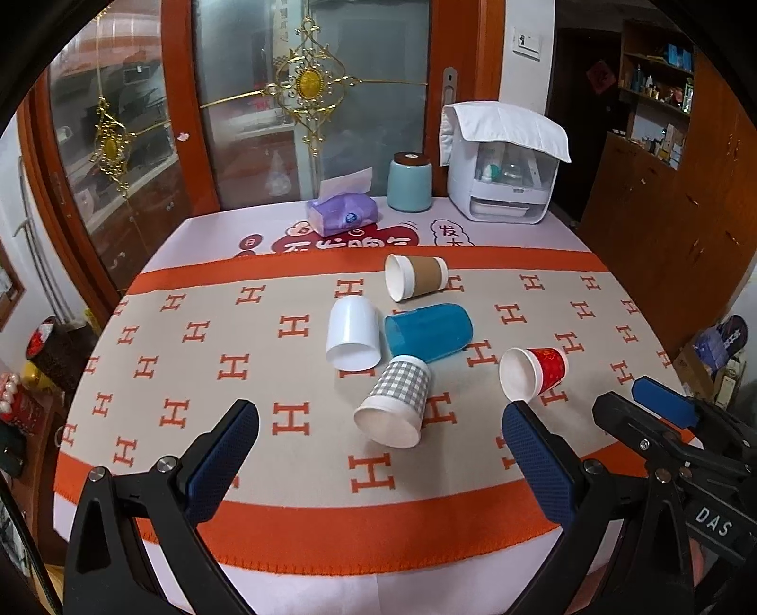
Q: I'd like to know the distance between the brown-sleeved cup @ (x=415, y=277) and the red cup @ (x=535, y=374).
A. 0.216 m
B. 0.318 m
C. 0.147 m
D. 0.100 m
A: A. 0.216 m
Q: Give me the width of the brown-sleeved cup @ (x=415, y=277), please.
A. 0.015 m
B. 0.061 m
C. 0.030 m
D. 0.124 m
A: B. 0.061 m
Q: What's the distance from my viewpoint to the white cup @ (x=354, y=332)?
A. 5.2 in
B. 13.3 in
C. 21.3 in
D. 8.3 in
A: B. 13.3 in
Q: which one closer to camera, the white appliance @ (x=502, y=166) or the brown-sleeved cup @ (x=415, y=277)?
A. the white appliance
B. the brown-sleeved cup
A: B. the brown-sleeved cup
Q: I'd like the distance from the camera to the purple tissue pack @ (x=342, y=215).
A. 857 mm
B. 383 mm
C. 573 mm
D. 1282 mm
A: C. 573 mm
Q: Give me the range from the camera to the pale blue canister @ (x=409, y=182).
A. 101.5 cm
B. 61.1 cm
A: B. 61.1 cm
